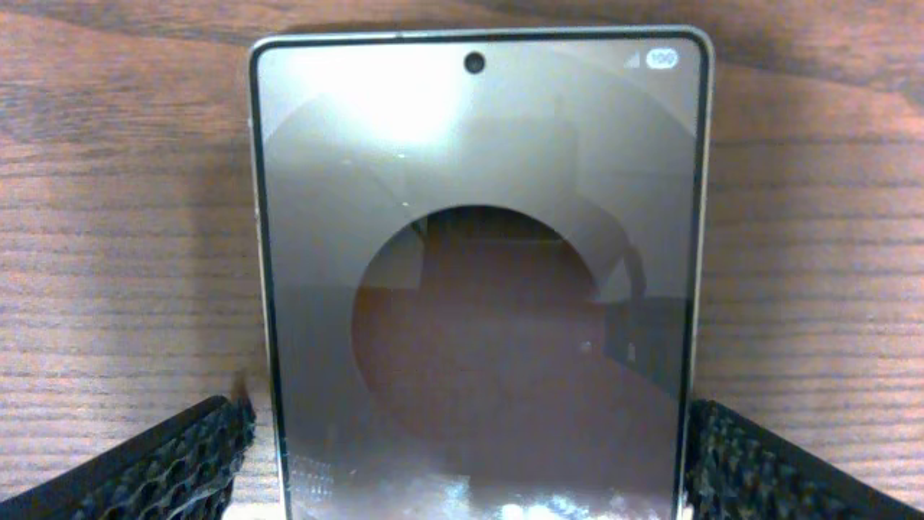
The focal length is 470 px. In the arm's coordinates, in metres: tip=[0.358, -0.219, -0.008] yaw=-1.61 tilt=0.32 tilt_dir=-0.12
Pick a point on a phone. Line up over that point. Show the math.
Phone: pixel (480, 158)
Going straight down, the gripper lands at: (460, 426)
Offset right in the picture: about 0.003 m
Offset up in the picture: about 0.053 m
Picture right, in the arm's axes = (cos(yaw), sin(yaw)) = (cos(-1.61), sin(-1.61)) = (-0.039, -0.999)
Picture up, in the arm's axes = (-sin(yaw), cos(yaw)) = (0.999, -0.039)
Move = offset right * picture right + offset up * picture up = 0.003 * (-0.039, -0.999) + 0.053 * (0.999, -0.039) = (0.053, -0.005) m
Target = tip + move = (0.358, -0.219) + (0.053, -0.005) = (0.411, -0.224) m
Distance to move = sqrt(0.053^2 + (-0.005)^2) = 0.053 m
Lined up to begin with (within 0.02 m)? 0.053 >= 0.02, so no
